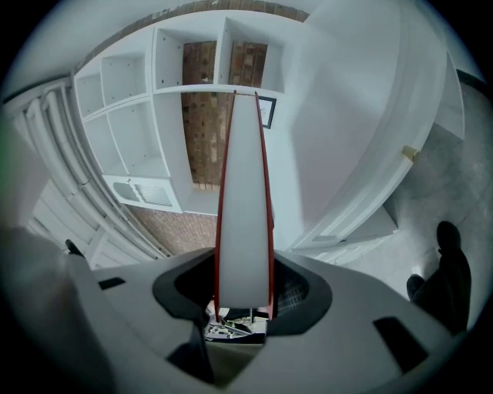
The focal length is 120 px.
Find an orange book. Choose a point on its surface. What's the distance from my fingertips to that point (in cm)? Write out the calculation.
Where the fingertips would meet: at (237, 249), depth ≈ 10.7 cm
Orange book: at (244, 200), depth ≈ 10.3 cm
Ahead = object depth − fingertip depth = 10.3 − 10.7 = -0.4 cm
Right of the fingertips ≈ 0.7 cm
Down from the fingertips ≈ -4.8 cm
Total distance = √(ahead² + right² + down²) = √((-0.4)² + 0.7² + (-4.8)²) = 4.9 cm
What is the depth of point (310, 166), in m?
0.21
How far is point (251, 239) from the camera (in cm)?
9.4
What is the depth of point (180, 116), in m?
0.54
